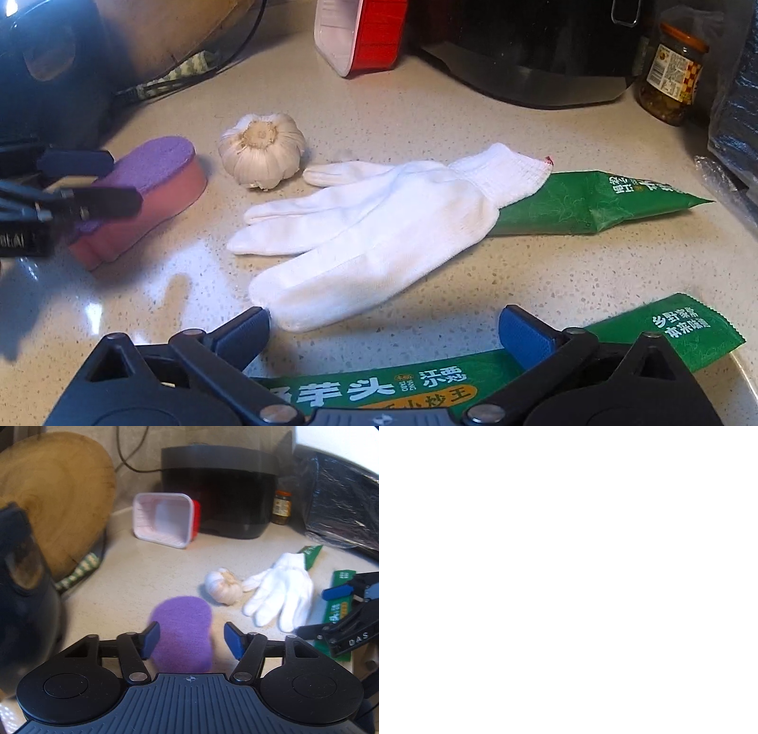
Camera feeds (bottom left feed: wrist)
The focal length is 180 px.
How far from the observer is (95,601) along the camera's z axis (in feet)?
0.846

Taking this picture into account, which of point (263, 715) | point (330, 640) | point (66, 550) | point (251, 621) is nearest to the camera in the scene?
point (263, 715)

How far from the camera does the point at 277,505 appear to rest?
1.598ft

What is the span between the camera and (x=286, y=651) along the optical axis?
0.076 metres

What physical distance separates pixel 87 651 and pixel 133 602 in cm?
17.6

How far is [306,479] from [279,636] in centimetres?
46.4

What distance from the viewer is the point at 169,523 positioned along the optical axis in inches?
16.29

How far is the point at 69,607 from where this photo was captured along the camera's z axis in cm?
24.6

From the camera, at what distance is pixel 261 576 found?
27.6 cm

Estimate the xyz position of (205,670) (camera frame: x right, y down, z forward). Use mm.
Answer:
(14, 80, 159)

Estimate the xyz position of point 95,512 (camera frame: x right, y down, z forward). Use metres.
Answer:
(-0.183, -0.142, 0.293)

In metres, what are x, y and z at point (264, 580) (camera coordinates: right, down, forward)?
(0.114, -0.008, 0.263)

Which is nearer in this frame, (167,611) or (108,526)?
(167,611)

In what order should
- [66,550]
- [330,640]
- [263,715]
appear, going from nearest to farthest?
[263,715] → [330,640] → [66,550]

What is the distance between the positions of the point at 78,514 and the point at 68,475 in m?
0.089

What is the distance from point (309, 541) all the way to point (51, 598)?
59.0 centimetres

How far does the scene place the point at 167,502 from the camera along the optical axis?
383 mm

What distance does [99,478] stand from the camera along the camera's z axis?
279 millimetres

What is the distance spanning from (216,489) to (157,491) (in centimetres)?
29.3

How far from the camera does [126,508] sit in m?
0.490

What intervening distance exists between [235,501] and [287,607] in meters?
0.263

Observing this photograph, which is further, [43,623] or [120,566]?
[120,566]

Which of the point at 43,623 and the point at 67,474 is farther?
the point at 67,474
